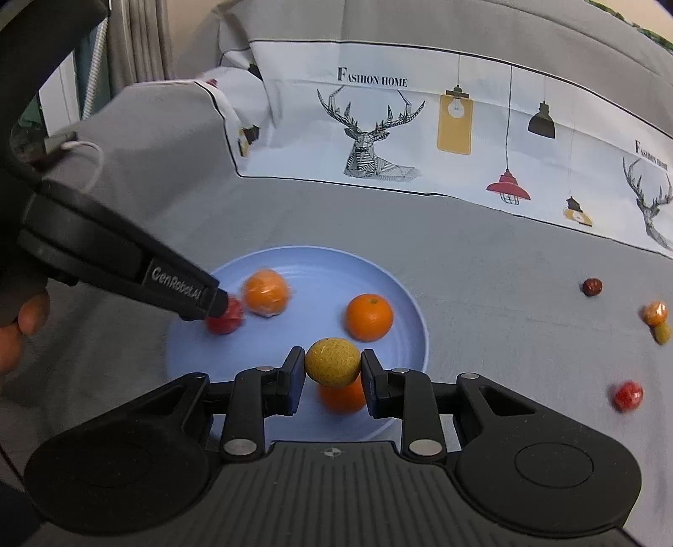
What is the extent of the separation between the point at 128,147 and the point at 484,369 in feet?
1.379

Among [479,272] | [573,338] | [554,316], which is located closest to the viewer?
[573,338]

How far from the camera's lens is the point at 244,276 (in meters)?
0.289

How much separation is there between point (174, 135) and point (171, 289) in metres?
0.328

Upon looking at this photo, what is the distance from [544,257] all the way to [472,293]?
146 millimetres

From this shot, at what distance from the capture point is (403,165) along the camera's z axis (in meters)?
0.493

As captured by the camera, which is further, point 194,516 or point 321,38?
point 321,38

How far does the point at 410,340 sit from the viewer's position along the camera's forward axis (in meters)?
0.238

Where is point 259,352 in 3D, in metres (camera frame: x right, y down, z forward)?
(-0.060, 0.057, 0.244)

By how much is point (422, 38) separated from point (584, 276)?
0.478m

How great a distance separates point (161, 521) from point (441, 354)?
0.804 feet

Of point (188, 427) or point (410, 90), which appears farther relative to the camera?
point (410, 90)

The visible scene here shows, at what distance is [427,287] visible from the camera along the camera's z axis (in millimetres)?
306

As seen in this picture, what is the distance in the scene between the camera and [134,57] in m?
0.557

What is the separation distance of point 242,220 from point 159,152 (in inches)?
5.63

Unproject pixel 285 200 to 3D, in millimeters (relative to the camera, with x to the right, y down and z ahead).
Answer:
(-70, -115, 432)

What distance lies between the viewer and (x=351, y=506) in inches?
1.64

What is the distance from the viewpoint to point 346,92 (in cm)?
50.1

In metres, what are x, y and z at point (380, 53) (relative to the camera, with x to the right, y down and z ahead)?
(0.084, -0.417, 0.460)

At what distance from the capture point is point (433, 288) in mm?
305

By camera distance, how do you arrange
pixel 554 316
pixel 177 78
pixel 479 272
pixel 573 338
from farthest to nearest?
pixel 177 78
pixel 479 272
pixel 554 316
pixel 573 338

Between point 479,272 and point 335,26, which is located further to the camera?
point 335,26

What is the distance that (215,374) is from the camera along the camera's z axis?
22.5cm
